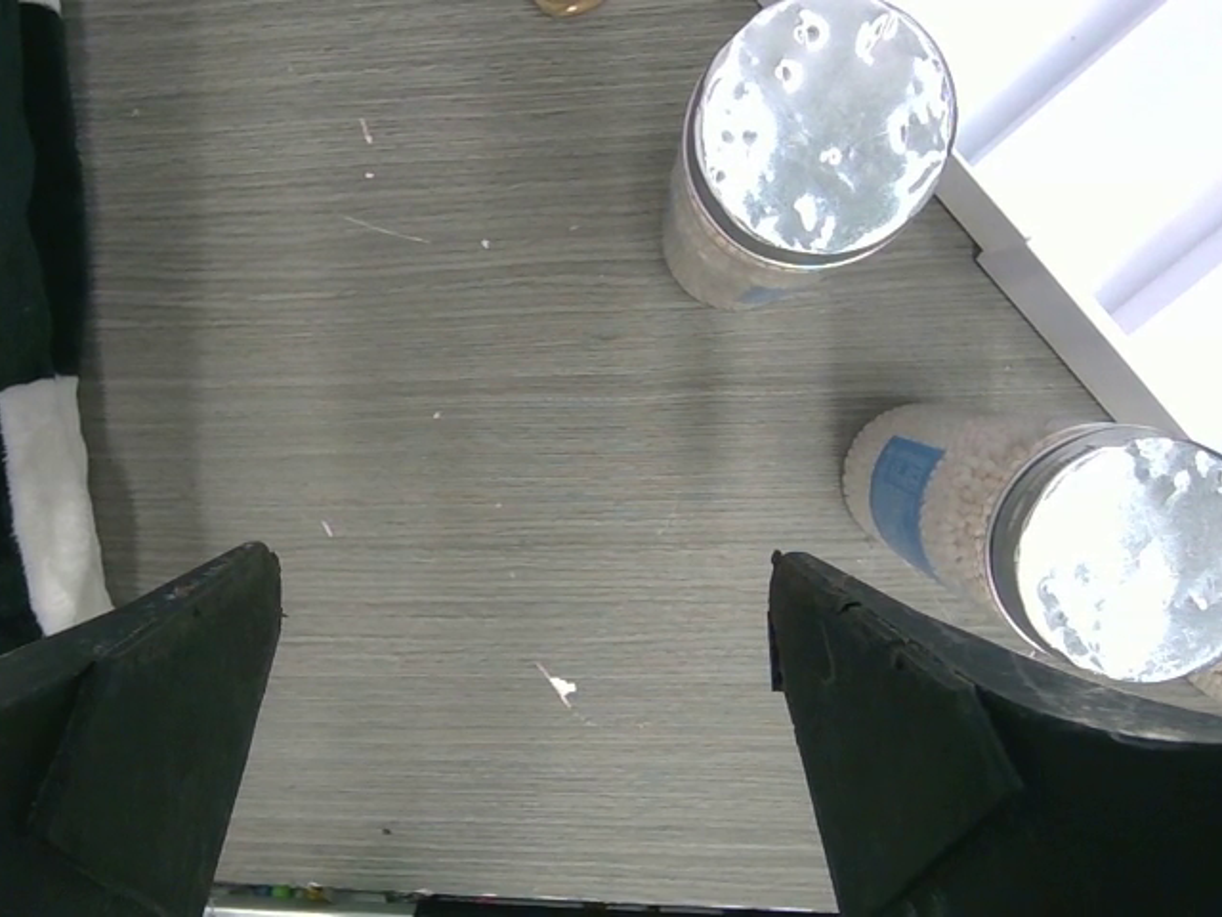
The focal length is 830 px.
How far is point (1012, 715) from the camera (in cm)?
7.4
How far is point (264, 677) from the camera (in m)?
0.141
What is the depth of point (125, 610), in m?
0.108
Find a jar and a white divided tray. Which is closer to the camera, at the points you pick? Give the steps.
Jar: pixel (1091, 526), depth ~ 18.2 cm
White divided tray: pixel (1146, 180), depth ~ 30.3 cm
Compare the depths: 18.2 < 30.3
Closer: jar
